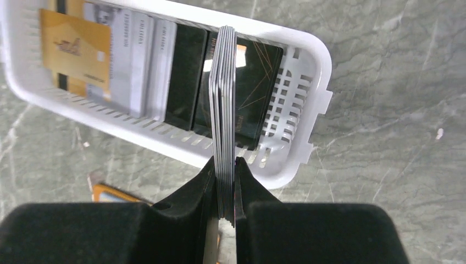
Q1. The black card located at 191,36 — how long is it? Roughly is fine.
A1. Approximately 8 centimeters.

